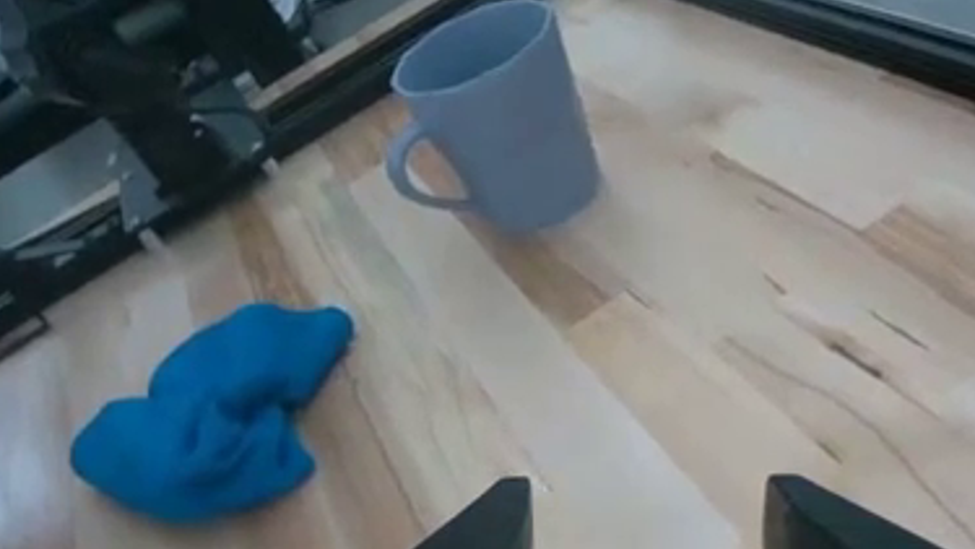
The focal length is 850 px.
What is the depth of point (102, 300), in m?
0.626
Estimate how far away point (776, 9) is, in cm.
51.7
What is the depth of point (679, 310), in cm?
38.3
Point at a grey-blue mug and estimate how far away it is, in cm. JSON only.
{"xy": [503, 74], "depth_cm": 40.0}
